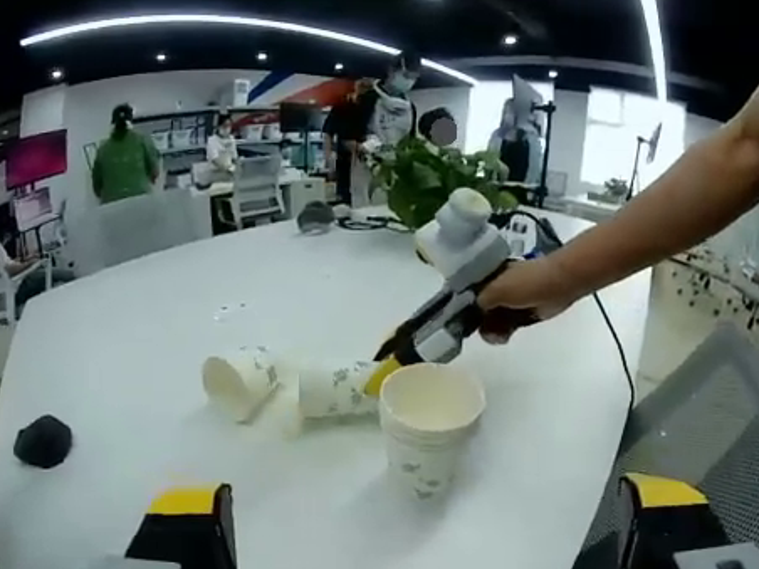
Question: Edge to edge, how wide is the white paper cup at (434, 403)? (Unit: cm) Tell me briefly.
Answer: 6.2 cm, roughly.

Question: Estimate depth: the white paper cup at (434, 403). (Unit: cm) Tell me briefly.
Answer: Approximately 26.0 cm.

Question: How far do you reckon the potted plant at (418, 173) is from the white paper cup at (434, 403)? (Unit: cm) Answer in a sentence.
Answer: The distance is about 67.5 cm.

